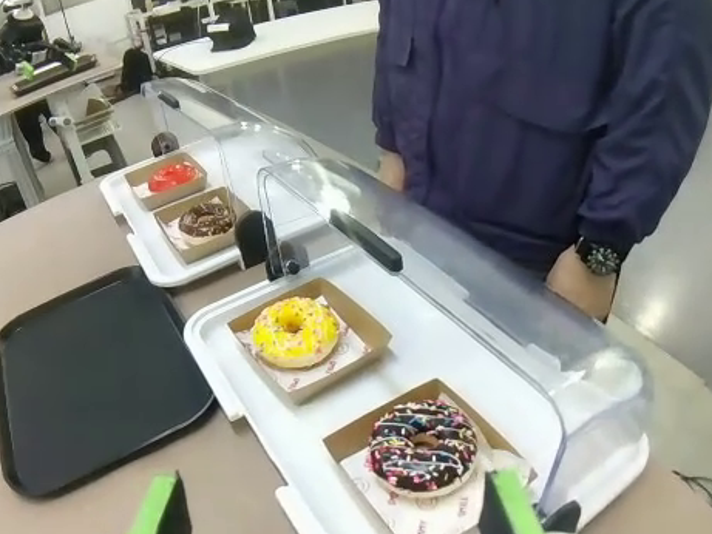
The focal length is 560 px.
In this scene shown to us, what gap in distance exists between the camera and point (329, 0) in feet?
15.911

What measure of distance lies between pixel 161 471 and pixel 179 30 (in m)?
3.878

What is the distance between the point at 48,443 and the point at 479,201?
0.599m

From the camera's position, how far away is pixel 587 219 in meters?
0.577

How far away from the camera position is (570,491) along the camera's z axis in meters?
0.363

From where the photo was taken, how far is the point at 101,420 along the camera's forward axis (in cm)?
54.6

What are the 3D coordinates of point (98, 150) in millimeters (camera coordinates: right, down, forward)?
(-1362, -646, 2723)

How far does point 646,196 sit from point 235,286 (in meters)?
0.511

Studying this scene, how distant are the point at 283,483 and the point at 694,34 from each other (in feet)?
1.924

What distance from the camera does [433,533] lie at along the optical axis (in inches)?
16.28

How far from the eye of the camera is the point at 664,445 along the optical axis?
1.267 meters

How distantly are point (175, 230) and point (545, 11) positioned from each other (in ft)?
2.016

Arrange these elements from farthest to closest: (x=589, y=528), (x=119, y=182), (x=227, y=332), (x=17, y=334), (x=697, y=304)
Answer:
(x=697, y=304)
(x=119, y=182)
(x=17, y=334)
(x=227, y=332)
(x=589, y=528)

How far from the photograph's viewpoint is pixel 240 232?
28.38 inches

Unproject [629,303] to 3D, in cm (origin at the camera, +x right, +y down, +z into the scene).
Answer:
(93.7, 10.8, 175.4)

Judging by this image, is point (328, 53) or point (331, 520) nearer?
point (331, 520)

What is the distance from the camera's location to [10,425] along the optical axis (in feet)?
1.805

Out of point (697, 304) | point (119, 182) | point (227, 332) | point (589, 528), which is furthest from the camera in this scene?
point (697, 304)

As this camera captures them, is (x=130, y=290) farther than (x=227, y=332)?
Yes

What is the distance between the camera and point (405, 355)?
1.912 ft

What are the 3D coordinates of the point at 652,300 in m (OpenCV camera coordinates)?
(1.032, 0.097, 1.752)

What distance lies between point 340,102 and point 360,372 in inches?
63.78
